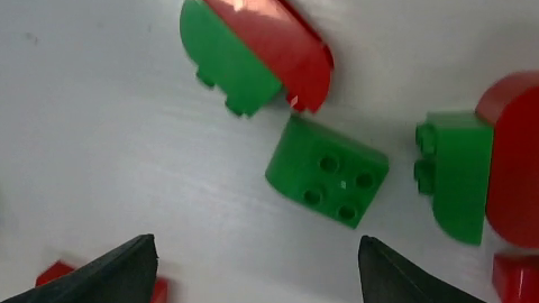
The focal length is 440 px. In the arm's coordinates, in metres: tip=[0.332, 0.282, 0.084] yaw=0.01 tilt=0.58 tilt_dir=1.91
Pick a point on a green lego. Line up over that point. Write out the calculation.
Green lego: at (321, 168)
Where the gripper would land: (282, 200)
Error right in the image ≈ 0.016 m
Error up in the image ≈ 0.016 m
Image right, in the arm's axes = (cos(yaw), sin(yaw)) = (cos(0.01), sin(0.01)) = (1.000, 0.010)
Image up, in the arm's axes = (-sin(yaw), cos(yaw)) = (-0.010, 1.000)
Move = error right × image right + error up × image up = 0.016 × (1.000, 0.010) + 0.016 × (-0.010, 1.000) = (0.016, 0.016) m
Target = tip + move = (0.332, 0.282) + (0.016, 0.016) = (0.348, 0.298) m
Length of the move = √(0.016² + 0.016²) = 0.023 m
Lined up before moving (within 0.02 m)? 0.023 ≥ 0.02, so no
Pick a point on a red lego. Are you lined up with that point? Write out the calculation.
Red lego: at (252, 8)
Where the gripper would land: (282, 200)
Error right in the image ≈ -0.009 m
Error up in the image ≈ 0.077 m
Image right, in the arm's axes = (cos(yaw), sin(yaw)) = (cos(0.01), sin(0.01)) = (1.000, 0.010)
Image up, in the arm's axes = (-sin(yaw), cos(yaw)) = (-0.010, 1.000)
Move = error right × image right + error up × image up = -0.009 × (1.000, 0.010) + 0.077 × (-0.010, 1.000) = (-0.010, 0.077) m
Target = tip + move = (0.332, 0.282) + (-0.010, 0.077) = (0.322, 0.359) m
Length of the move = √((-0.010)² + 0.077²) = 0.078 m
Lined up (within 0.02 m)? 0.078 ≥ 0.02, so no
